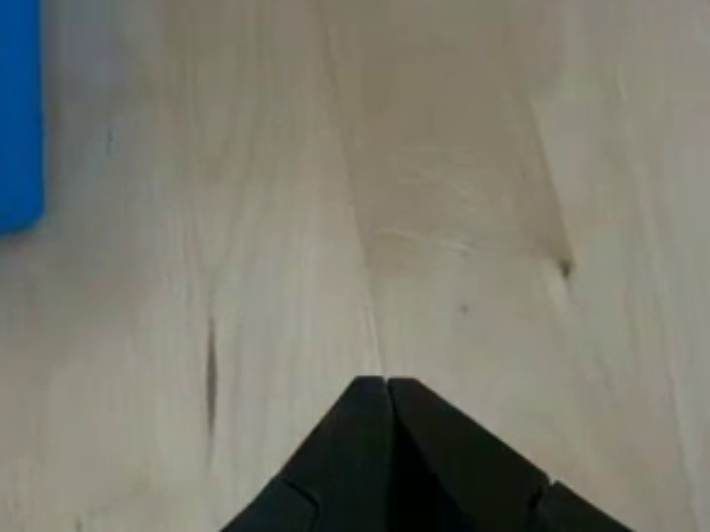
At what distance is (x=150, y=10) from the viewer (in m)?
0.237

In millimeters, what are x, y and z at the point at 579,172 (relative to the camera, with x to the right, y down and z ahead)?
(54, -23, 197)

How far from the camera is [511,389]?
18.3 cm

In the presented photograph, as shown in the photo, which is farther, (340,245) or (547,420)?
(340,245)

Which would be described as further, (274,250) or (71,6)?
(71,6)

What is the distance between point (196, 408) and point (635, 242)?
0.112m

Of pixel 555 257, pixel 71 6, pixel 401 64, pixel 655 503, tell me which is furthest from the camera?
pixel 71 6

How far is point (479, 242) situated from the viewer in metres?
0.195

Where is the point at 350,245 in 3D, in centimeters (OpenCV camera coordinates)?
(-0.2, -0.5, 20.1)

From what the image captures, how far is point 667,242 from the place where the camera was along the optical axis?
18.8cm

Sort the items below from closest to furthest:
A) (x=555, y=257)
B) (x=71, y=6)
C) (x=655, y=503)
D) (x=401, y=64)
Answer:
1. (x=655, y=503)
2. (x=555, y=257)
3. (x=401, y=64)
4. (x=71, y=6)

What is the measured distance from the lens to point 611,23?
0.684ft

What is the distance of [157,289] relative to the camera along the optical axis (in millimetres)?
206

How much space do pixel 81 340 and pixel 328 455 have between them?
0.144m

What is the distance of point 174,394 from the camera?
0.196 metres

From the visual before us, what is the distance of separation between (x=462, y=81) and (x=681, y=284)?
74mm

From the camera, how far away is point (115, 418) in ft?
0.644

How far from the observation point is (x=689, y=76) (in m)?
0.200

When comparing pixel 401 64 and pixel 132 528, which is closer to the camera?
pixel 132 528

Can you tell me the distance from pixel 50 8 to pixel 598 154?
0.564 feet

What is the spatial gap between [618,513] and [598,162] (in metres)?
0.082

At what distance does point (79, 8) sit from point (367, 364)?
0.483 ft

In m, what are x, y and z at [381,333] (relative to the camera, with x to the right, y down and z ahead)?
(0.006, 0.016, 0.192)
